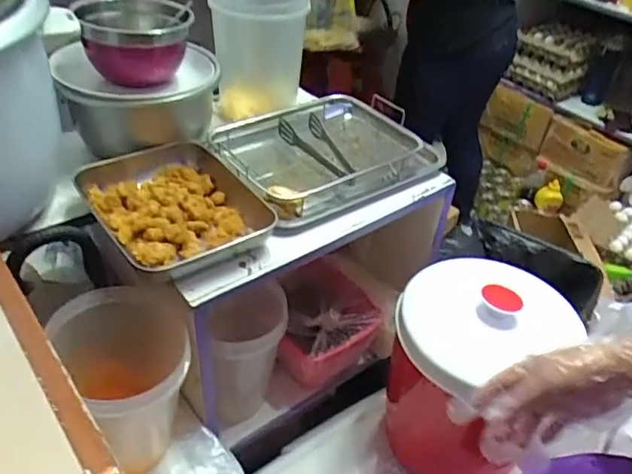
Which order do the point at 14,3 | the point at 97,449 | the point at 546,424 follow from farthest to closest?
the point at 14,3, the point at 546,424, the point at 97,449

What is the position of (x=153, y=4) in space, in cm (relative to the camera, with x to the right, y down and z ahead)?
(-25.3, -36.2, 86.9)

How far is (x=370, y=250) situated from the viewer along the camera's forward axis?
3.367 feet

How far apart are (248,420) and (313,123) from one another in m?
0.515

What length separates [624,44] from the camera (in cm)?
216.3

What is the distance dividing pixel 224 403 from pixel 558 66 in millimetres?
1839

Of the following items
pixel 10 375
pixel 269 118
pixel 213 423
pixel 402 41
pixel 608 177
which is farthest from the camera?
pixel 608 177

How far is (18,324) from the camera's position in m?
0.436

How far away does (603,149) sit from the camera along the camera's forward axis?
79.16 inches

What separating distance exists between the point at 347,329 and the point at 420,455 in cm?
23.6

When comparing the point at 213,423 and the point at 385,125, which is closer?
the point at 213,423

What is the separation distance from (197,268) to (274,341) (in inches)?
7.96

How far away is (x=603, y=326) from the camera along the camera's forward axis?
3.302 feet

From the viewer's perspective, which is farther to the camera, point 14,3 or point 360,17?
point 360,17

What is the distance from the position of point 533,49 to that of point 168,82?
1.731 metres

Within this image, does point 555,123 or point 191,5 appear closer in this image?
point 191,5

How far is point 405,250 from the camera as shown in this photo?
1063mm

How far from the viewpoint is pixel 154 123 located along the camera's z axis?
83.9cm

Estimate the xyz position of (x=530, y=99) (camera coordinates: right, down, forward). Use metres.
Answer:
(0.817, -0.524, 2.129)

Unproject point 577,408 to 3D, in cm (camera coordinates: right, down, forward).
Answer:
(24.1, 15.7, 51.3)

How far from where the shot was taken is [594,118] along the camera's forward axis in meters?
2.119

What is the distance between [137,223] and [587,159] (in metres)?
1.875

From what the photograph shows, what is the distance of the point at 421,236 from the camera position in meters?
1.070
